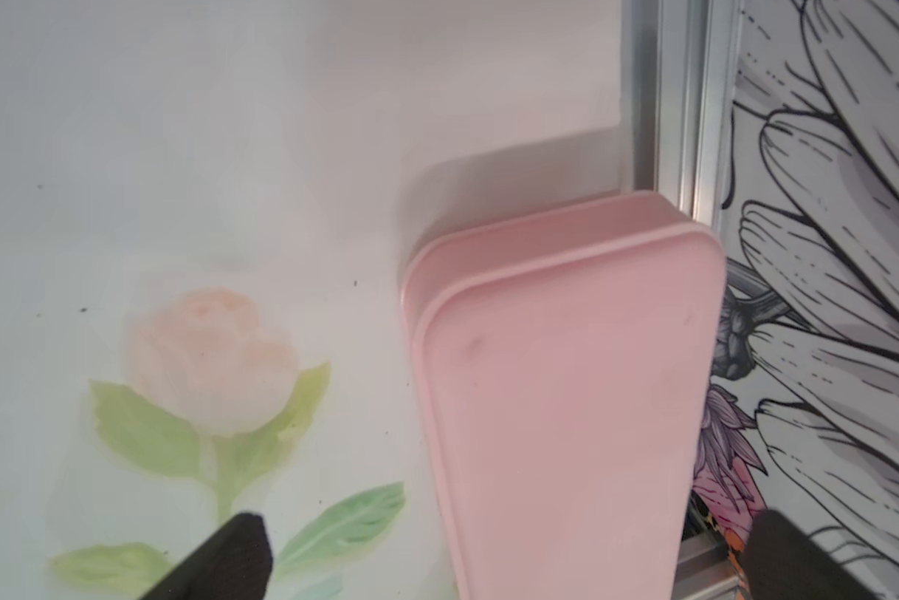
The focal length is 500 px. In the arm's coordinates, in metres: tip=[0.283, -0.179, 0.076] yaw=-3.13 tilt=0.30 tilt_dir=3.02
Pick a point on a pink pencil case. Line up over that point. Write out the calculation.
Pink pencil case: at (559, 412)
Going straight down, the gripper lands at: (465, 383)
Offset right in the picture ~ 0.028 m
Offset up in the picture ~ -0.018 m
Picture right, in the arm's axes = (cos(yaw), sin(yaw)) = (cos(-3.13), sin(-3.13)) = (-1.000, -0.012)
Picture up, in the arm's axes = (-sin(yaw), cos(yaw)) = (0.012, -1.000)
Move = offset right * picture right + offset up * picture up = 0.028 * (-1.000, -0.012) + (-0.018) * (0.012, -1.000) = (-0.028, 0.018) m
Target = tip + move = (0.283, -0.179) + (-0.028, 0.018) = (0.255, -0.161) m
Distance to move = sqrt((-0.028)**2 + 0.018**2) = 0.033 m
Already lined up (within 0.02 m)? 0.033 >= 0.02, so no
